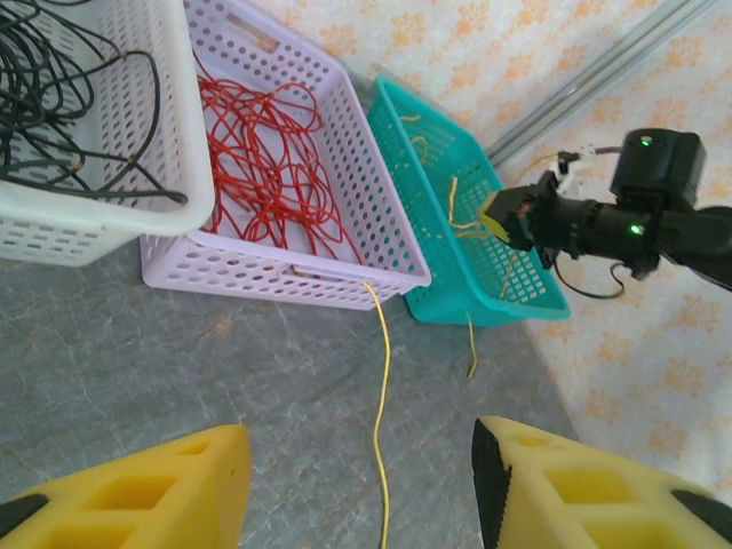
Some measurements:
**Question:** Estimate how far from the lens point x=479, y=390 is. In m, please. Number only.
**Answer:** 0.553

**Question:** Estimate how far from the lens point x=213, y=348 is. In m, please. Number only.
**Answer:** 0.333

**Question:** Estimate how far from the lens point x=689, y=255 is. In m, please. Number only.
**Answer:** 0.375

